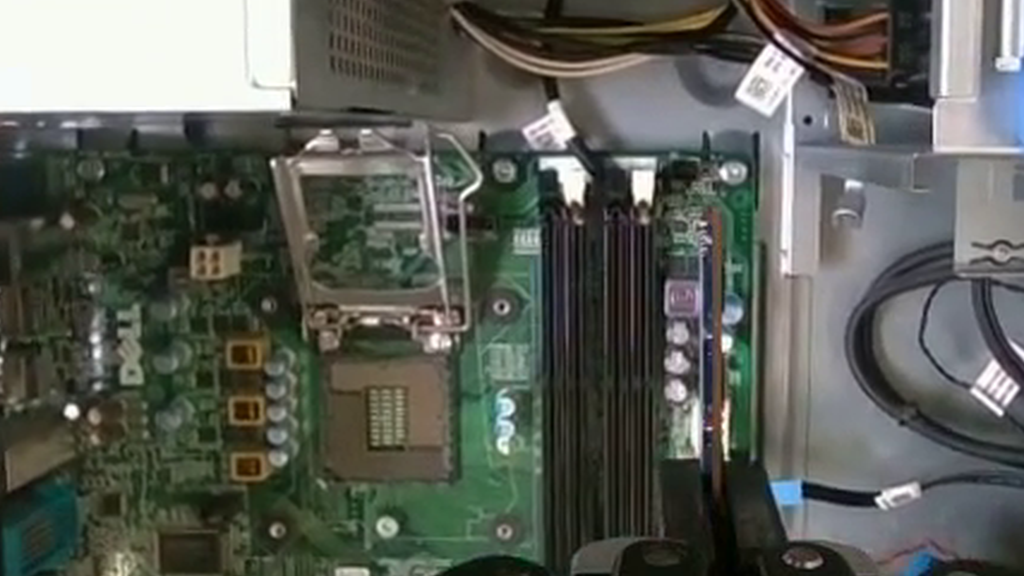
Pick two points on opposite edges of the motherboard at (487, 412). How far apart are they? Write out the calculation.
Actual size ≈ 22.3 cm
Opposite edges: (78, 446), (754, 391)
Apparent size = √((754 − 78)² + (446 − 391)²) = 678 px
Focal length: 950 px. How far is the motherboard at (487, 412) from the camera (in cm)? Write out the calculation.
Depth = focal length × actual size ÷ apparent size = 950 × 22.3 ÷ 678 = 31.2 cm
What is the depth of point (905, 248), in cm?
31.6
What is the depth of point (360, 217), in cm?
30.2
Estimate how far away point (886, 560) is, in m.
0.323
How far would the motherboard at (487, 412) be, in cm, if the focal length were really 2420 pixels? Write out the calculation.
Depth = focal length × actual size ÷ apparent size = 2420 × 22.3 ÷ 678 = 79.6 cm
